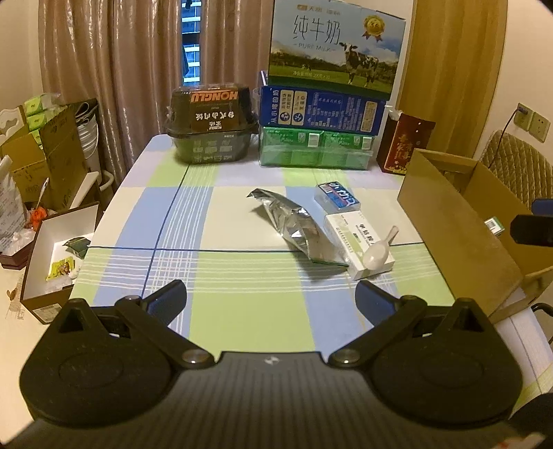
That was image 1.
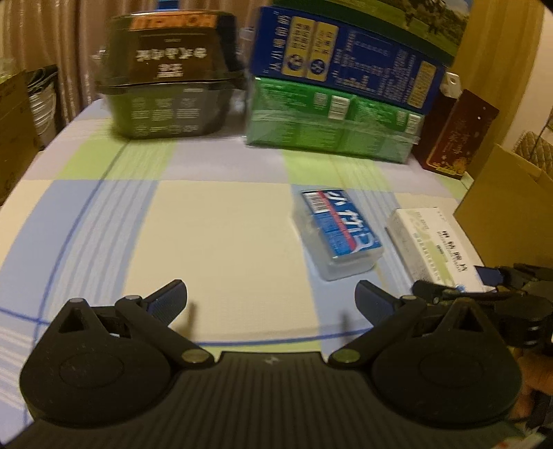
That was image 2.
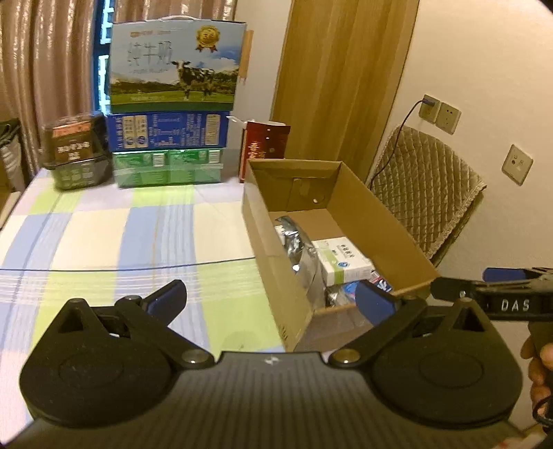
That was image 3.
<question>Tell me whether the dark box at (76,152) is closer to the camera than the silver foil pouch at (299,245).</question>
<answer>no</answer>
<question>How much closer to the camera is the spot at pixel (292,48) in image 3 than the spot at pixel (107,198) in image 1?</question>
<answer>67.9 centimeters</answer>
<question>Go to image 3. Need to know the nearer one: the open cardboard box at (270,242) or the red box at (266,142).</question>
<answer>the open cardboard box</answer>
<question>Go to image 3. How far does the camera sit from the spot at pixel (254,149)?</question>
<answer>~58.5 centimeters</answer>
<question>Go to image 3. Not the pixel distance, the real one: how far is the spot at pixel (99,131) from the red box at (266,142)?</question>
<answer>~40.0 centimeters</answer>
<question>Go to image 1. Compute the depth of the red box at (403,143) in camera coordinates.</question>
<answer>~54.7 centimeters</answer>
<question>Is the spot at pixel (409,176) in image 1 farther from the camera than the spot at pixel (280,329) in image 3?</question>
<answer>yes</answer>
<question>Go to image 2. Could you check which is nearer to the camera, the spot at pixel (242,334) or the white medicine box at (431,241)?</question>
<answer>the spot at pixel (242,334)</answer>
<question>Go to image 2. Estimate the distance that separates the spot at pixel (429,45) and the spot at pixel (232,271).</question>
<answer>~37.3 centimeters</answer>
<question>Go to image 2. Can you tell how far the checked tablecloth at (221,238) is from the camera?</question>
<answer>~21.9 centimeters</answer>
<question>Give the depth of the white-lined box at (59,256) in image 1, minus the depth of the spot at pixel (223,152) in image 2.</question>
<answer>30.4 centimeters</answer>
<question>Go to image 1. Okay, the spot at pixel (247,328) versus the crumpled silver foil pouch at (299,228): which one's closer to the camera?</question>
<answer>the spot at pixel (247,328)</answer>
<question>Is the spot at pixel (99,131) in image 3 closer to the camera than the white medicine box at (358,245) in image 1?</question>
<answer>no</answer>
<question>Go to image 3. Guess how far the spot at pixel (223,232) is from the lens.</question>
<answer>~50.1 centimeters</answer>
